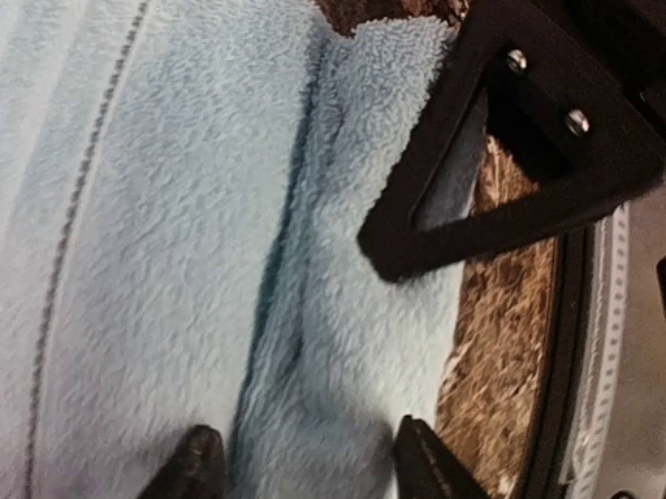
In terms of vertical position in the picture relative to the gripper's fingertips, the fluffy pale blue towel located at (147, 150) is further up.
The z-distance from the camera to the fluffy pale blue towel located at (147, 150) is 10.4 centimeters.
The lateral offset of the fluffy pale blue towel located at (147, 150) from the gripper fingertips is 4.0 centimeters to the left.
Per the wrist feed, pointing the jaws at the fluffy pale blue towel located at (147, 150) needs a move up.
